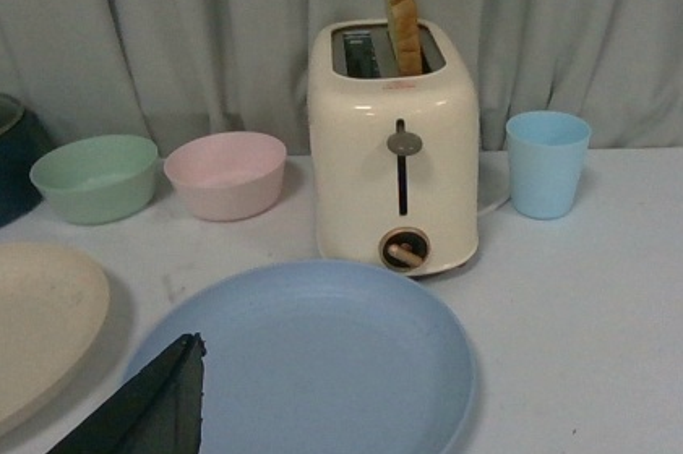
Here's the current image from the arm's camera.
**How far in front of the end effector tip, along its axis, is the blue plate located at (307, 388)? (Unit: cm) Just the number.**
23.0

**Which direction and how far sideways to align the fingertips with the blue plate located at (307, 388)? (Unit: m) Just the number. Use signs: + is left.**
0.063

